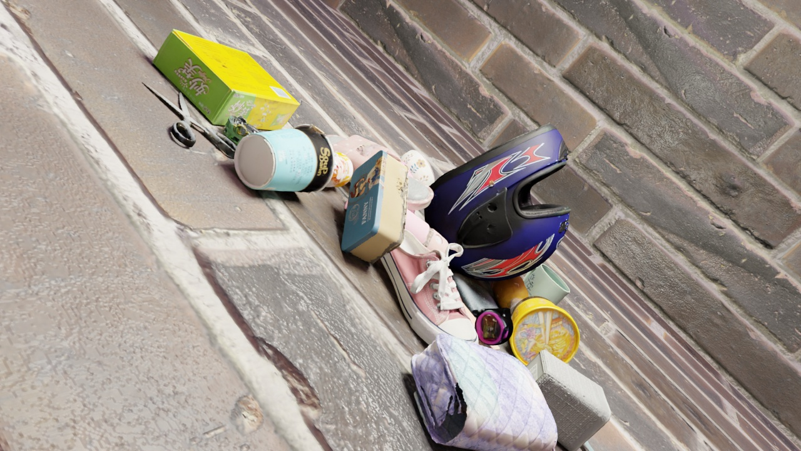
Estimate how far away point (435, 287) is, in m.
0.81
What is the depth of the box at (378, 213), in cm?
90.0
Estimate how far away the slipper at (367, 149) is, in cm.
109.8
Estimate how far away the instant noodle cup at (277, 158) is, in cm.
84.8
